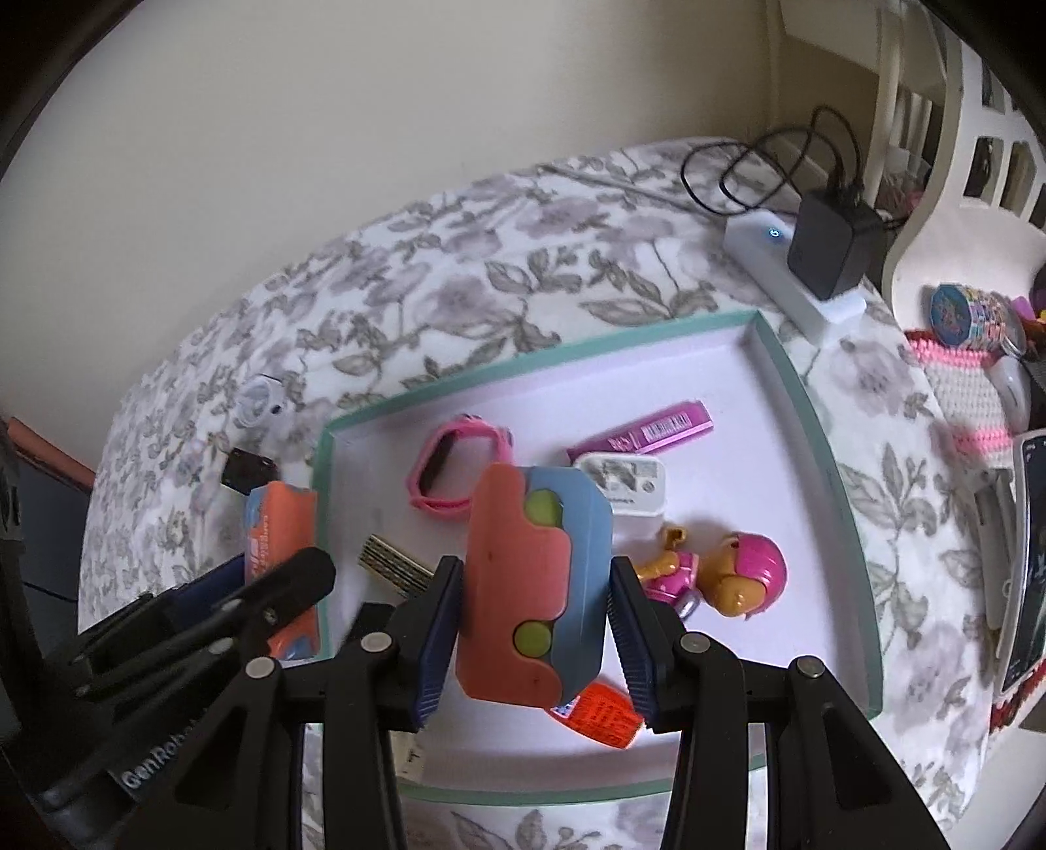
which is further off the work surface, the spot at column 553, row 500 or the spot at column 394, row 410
the spot at column 553, row 500

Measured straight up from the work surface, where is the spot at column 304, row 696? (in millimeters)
approx. 149 mm

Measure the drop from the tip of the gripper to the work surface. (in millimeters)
approx. 80 mm

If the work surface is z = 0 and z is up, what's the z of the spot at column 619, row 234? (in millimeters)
approx. 0 mm

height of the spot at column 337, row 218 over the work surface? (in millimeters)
approx. 22 mm

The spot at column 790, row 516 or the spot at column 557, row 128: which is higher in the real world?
the spot at column 557, row 128

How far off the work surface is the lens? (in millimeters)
approx. 209 mm

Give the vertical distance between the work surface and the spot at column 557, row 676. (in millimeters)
approx. 98 mm

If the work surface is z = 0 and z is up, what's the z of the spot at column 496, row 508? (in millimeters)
approx. 107 mm

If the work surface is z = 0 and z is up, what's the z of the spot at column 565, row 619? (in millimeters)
approx. 100 mm

